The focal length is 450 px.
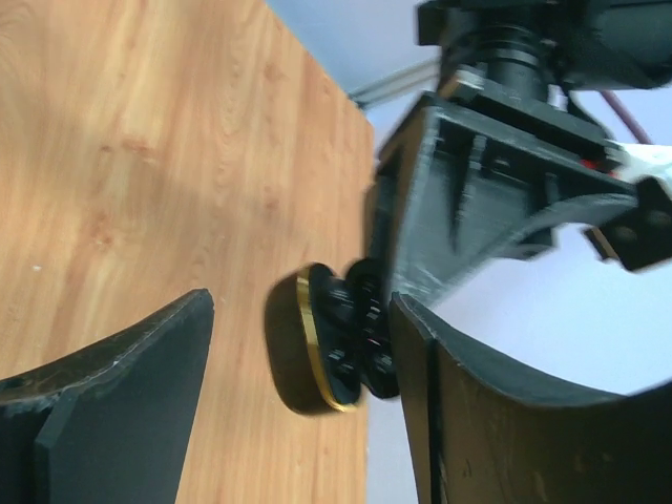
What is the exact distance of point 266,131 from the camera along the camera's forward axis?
1.836 feet

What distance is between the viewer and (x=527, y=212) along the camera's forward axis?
0.631 ft

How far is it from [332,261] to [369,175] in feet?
0.732

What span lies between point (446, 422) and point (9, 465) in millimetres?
74

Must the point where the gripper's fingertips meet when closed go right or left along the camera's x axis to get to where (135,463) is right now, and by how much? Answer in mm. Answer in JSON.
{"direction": "left", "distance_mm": 29}

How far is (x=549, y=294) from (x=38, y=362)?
0.543 m

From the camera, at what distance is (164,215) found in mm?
404

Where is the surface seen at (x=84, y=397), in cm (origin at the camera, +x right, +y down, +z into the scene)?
(-4.0, 2.3, 7.0)

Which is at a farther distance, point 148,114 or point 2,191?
point 148,114

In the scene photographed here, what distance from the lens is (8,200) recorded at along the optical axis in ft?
0.975

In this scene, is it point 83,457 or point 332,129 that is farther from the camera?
point 332,129

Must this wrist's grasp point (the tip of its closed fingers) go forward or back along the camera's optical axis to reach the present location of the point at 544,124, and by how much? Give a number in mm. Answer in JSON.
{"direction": "forward", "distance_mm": 41}

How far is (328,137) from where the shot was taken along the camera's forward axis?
694mm

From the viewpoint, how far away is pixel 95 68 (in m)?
0.372

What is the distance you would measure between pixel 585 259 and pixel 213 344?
0.453 metres

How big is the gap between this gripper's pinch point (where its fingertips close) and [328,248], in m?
0.484

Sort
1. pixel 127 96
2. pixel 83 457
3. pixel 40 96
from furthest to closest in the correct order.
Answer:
pixel 127 96
pixel 40 96
pixel 83 457

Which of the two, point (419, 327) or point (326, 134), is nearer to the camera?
point (419, 327)

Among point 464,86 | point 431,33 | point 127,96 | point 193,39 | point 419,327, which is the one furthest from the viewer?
point 193,39

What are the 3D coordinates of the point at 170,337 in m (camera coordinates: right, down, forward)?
(-0.040, 0.021, 0.109)

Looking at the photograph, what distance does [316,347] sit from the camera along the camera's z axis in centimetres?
15.5

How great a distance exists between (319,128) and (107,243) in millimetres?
399

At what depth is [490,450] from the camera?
68mm

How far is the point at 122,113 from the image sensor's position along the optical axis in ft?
1.270

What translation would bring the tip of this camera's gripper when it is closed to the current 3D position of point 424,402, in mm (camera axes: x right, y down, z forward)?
(33, 20, -38)

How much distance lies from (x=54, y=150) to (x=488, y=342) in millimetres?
522

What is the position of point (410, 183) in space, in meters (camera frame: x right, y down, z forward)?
(0.028, -0.026, 0.172)
